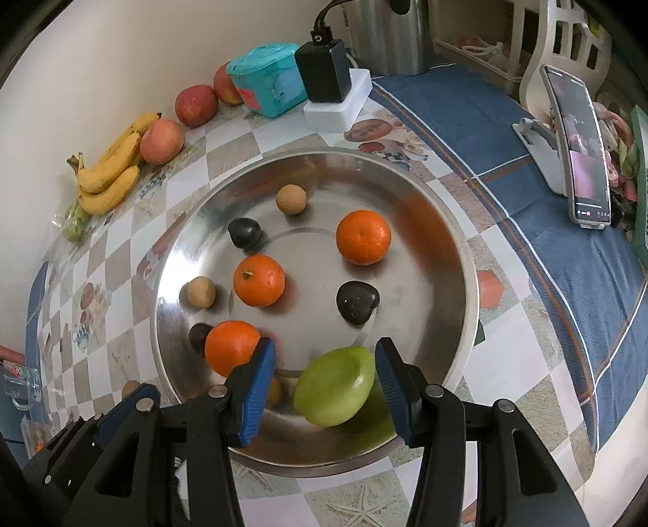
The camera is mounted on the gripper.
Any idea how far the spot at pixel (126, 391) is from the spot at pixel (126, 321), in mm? 79 mm
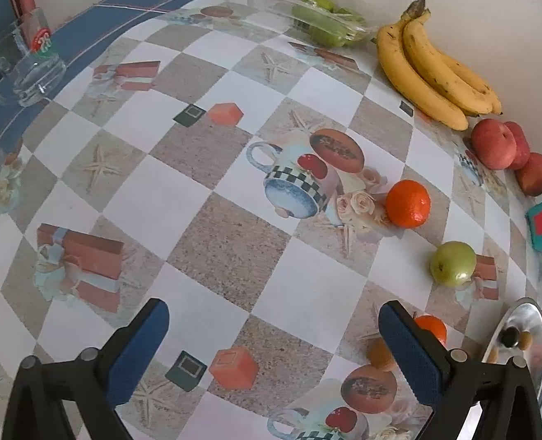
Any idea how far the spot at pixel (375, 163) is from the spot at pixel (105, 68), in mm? 320 mm
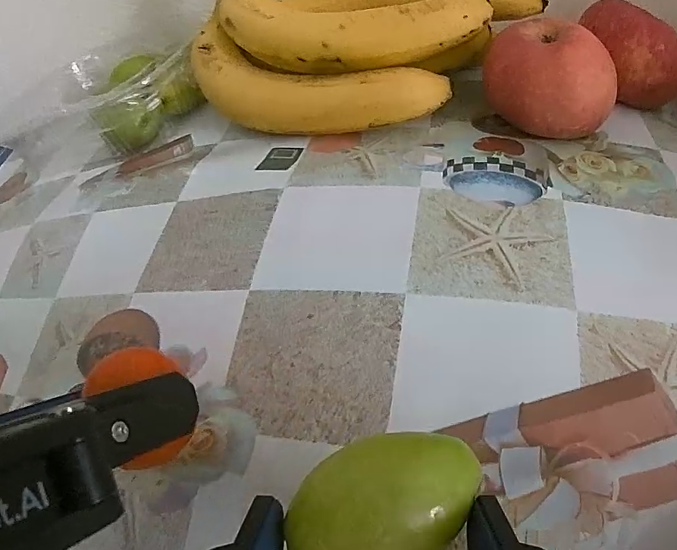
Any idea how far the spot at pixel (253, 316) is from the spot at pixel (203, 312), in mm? 26 mm
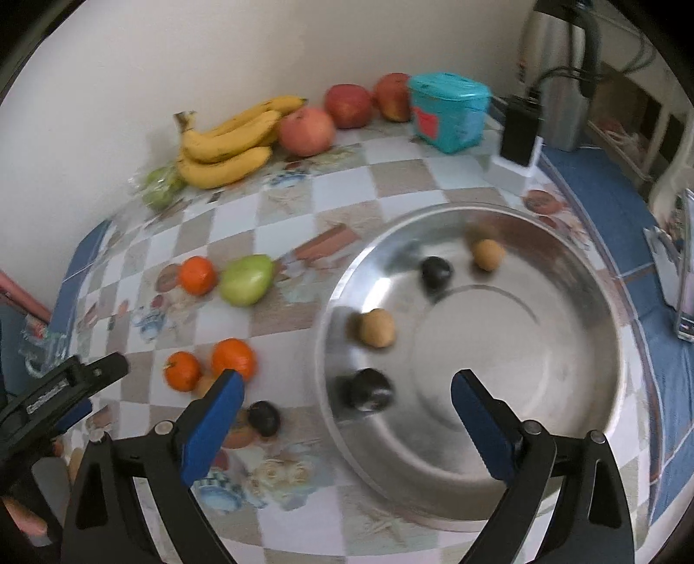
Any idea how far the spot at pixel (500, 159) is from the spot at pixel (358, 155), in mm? 170 mm
